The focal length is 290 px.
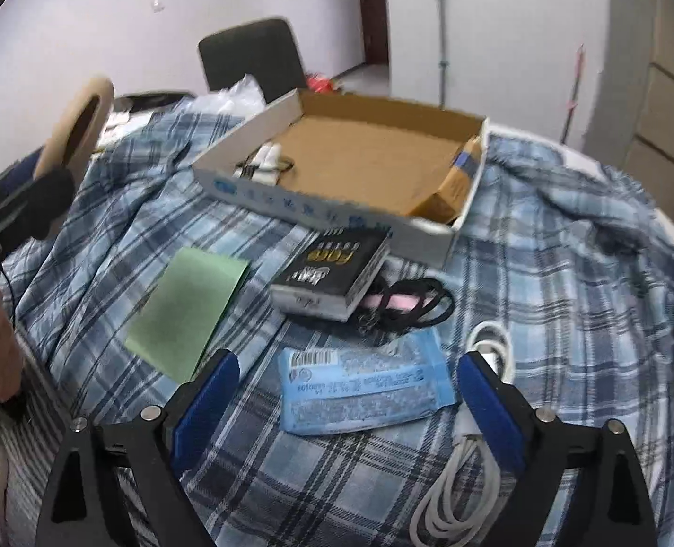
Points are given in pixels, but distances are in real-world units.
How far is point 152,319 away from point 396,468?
0.183 metres

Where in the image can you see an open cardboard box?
[371,164]

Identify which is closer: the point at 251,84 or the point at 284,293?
the point at 284,293

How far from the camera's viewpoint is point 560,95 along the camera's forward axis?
0.764m

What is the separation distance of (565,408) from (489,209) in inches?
6.62

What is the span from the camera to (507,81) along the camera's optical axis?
0.861 meters

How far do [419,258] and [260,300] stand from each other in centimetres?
10.6

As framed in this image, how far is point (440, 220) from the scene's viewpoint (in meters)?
0.163

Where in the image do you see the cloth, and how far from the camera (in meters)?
(559, 287), 0.154 meters

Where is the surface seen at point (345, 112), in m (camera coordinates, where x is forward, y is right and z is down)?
(0.318, 0.009, -0.197)

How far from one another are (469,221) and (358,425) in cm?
17.3

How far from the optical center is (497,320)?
0.518 feet

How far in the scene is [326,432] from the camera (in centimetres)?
11.7

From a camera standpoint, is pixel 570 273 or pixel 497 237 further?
pixel 497 237

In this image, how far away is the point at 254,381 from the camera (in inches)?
5.98

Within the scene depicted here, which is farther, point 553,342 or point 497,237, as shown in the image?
point 497,237

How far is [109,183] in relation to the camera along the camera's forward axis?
0.288 metres

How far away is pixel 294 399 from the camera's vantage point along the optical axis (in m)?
0.118

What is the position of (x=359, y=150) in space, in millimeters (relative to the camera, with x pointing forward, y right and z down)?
(281, 22, -127)

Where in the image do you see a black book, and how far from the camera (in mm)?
(332,273), 146 mm

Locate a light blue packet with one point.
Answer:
[363, 389]

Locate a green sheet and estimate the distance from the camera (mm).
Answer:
(186, 306), 181 mm

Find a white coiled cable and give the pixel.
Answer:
(455, 499)
